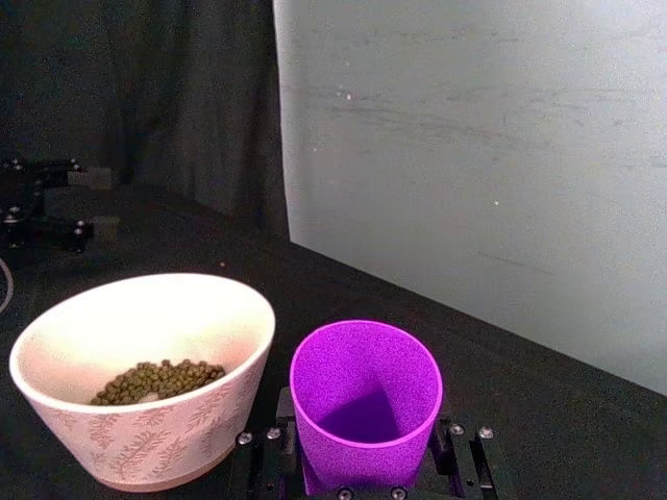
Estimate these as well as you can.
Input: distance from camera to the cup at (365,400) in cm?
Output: Measured from the camera, the cup at (365,400) is 16.5 cm away.
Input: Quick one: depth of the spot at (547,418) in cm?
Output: The estimated depth of the spot at (547,418) from the camera is 29.4 cm.
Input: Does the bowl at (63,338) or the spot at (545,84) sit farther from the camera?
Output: For the bowl at (63,338) versus the spot at (545,84), the deeper object is the spot at (545,84).
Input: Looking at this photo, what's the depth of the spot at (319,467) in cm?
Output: The camera is separated from the spot at (319,467) by 13.3 cm.
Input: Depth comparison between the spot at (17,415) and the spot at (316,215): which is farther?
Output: Checking the spot at (17,415) against the spot at (316,215), the farther from the camera turns out to be the spot at (316,215).
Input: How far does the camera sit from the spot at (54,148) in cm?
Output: The distance between the lens and the spot at (54,148) is 74.6 cm.
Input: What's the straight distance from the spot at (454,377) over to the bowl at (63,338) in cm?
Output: The bowl at (63,338) lies at a distance from the spot at (454,377) of about 27.7 cm.
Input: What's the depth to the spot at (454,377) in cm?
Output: The distance between the camera and the spot at (454,377) comes out to 32.9 cm.
